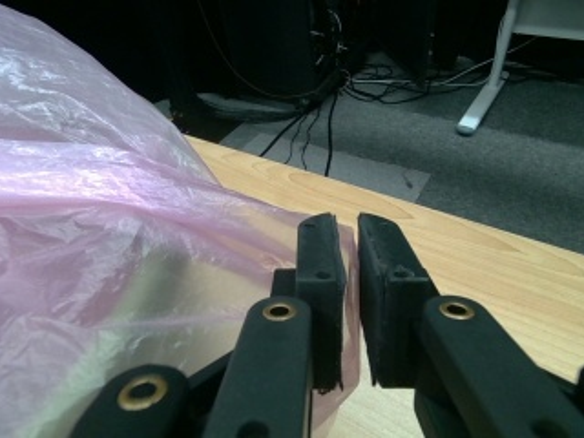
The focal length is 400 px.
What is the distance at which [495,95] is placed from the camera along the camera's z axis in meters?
1.589

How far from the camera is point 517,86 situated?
1.664m

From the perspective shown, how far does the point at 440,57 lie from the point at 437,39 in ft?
0.352

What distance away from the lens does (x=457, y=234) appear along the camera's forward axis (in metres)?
0.342

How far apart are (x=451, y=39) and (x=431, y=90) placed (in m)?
0.232

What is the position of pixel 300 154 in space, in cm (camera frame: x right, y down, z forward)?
(3.4, -24.9, 153.1)

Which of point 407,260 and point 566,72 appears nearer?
point 407,260

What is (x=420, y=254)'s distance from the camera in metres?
0.332

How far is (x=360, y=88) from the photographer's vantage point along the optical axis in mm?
1812

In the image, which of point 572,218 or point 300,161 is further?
point 300,161

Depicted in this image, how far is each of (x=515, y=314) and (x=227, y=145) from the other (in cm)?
146.6

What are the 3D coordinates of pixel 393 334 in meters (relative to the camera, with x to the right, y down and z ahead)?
(0.019, 0.022, 0.075)

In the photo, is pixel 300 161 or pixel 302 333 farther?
pixel 300 161

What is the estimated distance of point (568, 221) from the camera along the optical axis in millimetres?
1140

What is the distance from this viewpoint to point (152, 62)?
1516mm

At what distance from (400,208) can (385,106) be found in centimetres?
141.9

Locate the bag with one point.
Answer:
(44, 227)

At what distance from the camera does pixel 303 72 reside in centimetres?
155.6
